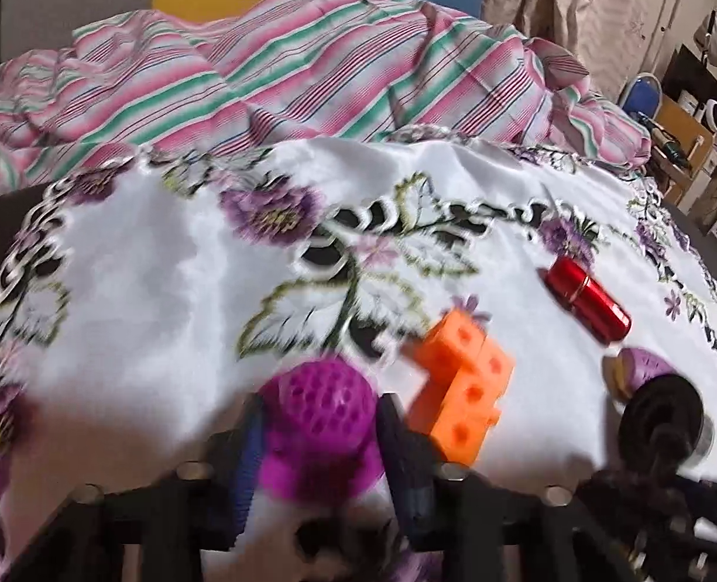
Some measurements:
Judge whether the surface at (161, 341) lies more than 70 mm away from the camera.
yep
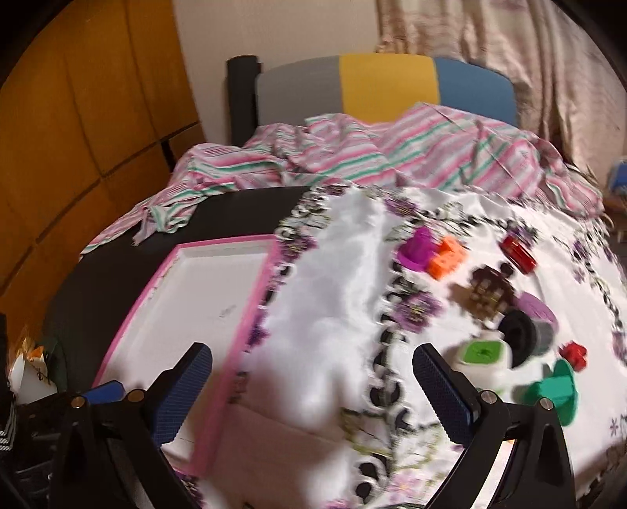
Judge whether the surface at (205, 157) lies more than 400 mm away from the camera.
yep
